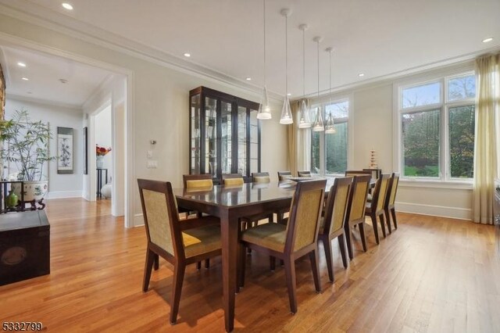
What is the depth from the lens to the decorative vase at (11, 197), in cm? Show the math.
Edges: (12, 189), (12, 207)
Physical span across the line of sight ≈ 29.4 cm
Span in the image = 207 − 189 = 18 px
Focal length ≈ 230 px
Depth = focal length × physical span ÷ span in the image = 230 × 29.4 ÷ 18 = 375.7 cm
